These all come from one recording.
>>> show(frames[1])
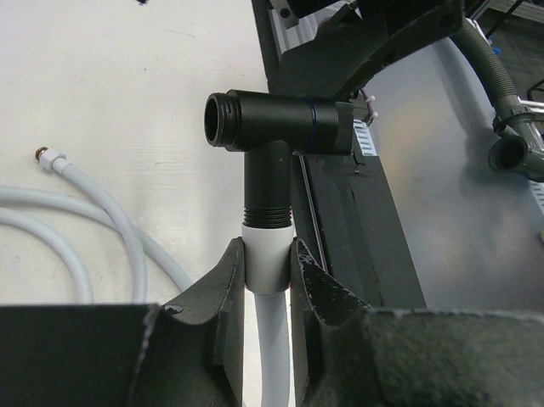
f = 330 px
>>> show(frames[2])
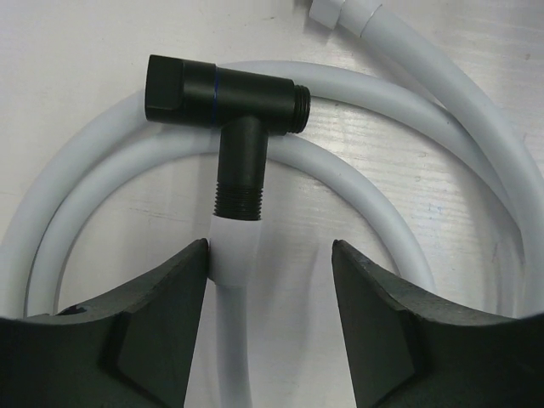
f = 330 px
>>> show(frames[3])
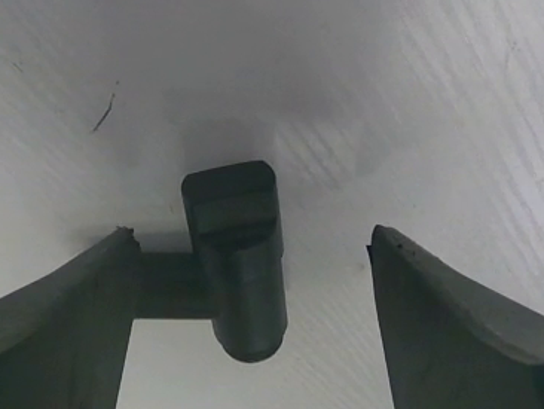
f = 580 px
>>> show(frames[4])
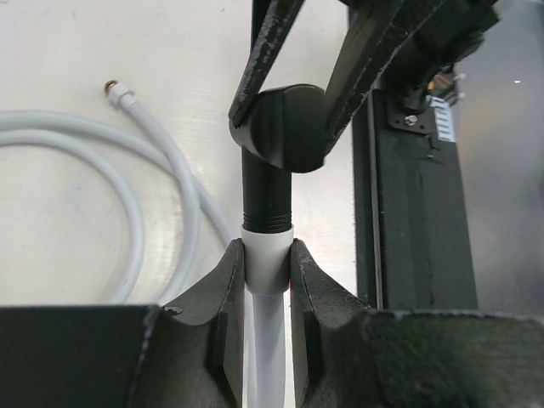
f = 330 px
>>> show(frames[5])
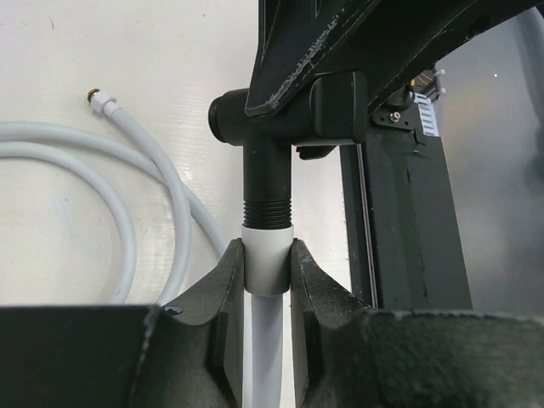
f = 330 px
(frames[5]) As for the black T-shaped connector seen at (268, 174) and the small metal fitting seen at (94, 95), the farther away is the small metal fitting.
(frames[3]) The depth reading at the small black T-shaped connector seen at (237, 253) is 6.3 in.
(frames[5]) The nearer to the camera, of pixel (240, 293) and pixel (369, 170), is pixel (240, 293).
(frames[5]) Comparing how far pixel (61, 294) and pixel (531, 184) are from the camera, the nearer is pixel (61, 294).
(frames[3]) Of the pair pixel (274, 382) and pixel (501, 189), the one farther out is pixel (274, 382).
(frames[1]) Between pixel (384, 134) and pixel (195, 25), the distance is 14.1 in.
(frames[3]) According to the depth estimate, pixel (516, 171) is 6.7 in from the camera.
